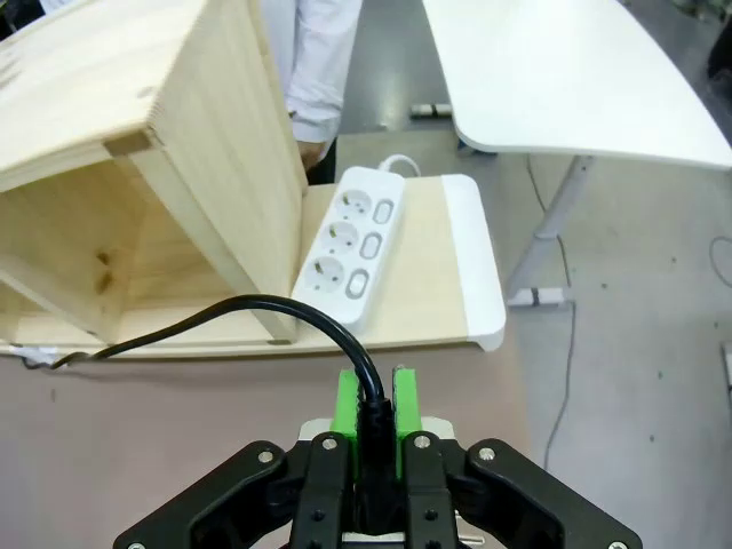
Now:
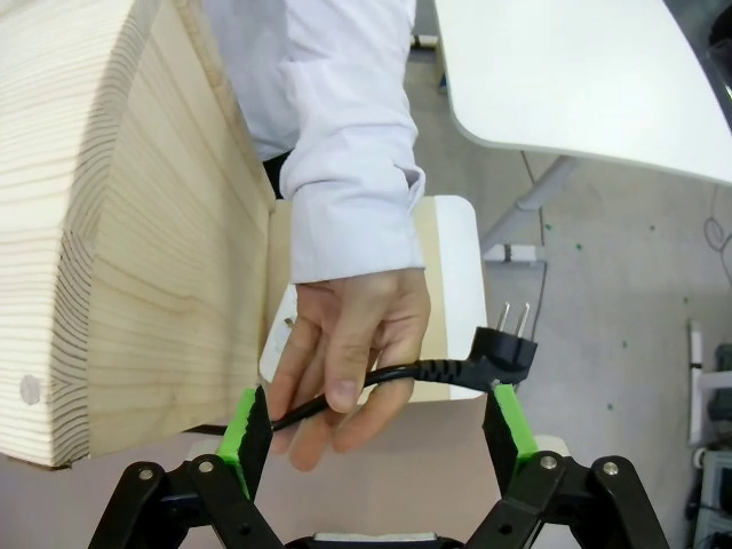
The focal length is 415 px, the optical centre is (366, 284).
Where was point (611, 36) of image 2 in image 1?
[593, 58]
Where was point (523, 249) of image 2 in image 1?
[550, 292]
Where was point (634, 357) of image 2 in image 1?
[670, 386]
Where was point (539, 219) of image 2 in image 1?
[562, 262]
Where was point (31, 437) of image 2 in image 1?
[137, 112]
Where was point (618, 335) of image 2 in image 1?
[652, 367]
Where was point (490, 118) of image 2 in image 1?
[489, 128]
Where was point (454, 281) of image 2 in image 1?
[464, 237]
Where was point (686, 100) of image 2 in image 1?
[669, 102]
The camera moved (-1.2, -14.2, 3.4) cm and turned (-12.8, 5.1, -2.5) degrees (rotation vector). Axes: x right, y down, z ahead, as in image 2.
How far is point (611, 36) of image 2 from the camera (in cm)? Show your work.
In image 1: (593, 58)
Lens distortion: too large to triangulate
Depth by eye ~ 58.2 cm
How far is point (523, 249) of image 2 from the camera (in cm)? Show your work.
In image 1: (550, 292)
Lens distortion: too large to triangulate
Depth by eye ~ 139.7 cm
